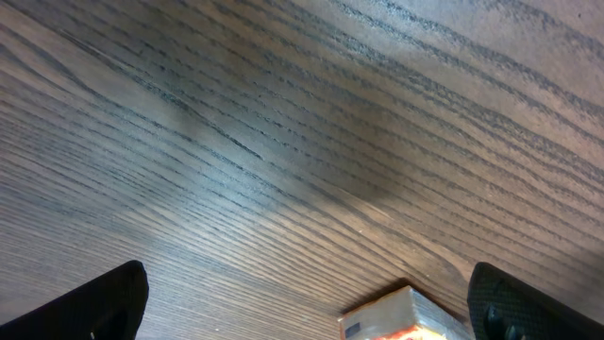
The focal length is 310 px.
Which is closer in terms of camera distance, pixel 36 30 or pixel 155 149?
pixel 36 30

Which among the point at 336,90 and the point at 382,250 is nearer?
the point at 336,90

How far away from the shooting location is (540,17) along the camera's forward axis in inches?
3.75

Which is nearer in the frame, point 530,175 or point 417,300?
point 530,175

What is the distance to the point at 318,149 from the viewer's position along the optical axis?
0.121m

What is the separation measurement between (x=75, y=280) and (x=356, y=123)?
17.1 cm

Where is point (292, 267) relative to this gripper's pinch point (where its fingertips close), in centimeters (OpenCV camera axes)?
(-0.5, 1.8, 6.9)

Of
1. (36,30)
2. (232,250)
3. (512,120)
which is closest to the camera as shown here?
(36,30)

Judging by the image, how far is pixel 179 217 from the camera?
140mm

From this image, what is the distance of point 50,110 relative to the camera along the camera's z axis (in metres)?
0.109

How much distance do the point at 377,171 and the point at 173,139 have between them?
0.082 meters

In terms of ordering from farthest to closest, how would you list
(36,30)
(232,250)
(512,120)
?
(232,250) → (512,120) → (36,30)

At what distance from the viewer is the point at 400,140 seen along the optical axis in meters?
0.120

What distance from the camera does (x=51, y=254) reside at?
0.501 ft

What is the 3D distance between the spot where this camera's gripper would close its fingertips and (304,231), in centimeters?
5.3

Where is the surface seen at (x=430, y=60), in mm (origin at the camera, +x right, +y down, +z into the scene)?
(43, -37, 102)

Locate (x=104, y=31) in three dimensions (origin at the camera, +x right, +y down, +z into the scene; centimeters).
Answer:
(-6.2, -4.3, 9.4)

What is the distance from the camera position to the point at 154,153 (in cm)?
12.0

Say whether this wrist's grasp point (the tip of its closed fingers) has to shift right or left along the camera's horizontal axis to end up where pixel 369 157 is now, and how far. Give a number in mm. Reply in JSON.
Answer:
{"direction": "right", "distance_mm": 27}

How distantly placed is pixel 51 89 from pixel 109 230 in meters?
0.069

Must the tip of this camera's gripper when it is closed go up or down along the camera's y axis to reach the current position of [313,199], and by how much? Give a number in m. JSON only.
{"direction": "up", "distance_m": 0.021}

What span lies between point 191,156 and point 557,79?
13.8cm

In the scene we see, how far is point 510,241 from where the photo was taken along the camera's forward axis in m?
0.156

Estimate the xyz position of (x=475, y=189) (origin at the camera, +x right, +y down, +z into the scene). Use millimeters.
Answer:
(76, 8, 135)

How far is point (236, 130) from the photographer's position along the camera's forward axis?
11.6cm

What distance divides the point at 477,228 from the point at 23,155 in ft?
0.659
